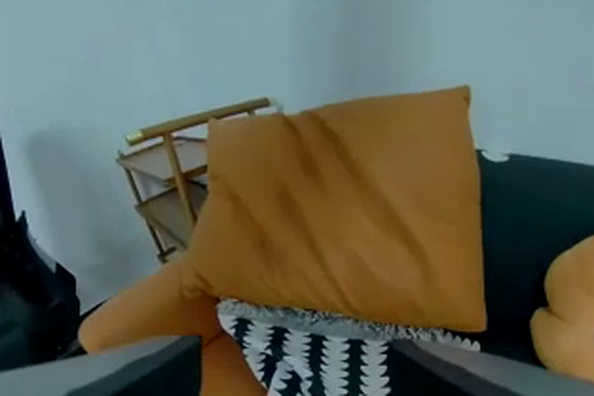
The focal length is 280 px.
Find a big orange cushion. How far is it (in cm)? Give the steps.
Pixel: (348, 209)
Opposite edges: (325, 107), (334, 311)
Size in the image = sqrt((334 - 325)^2 + (311 - 107)^2) = 204 px
Physical size: about 33.9 cm
Distance = focal length * physical size / size in the image = 280 * 33.9 / 204 = 46.5 cm
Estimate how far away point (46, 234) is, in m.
1.001
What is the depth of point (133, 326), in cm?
45.5
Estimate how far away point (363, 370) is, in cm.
41.5
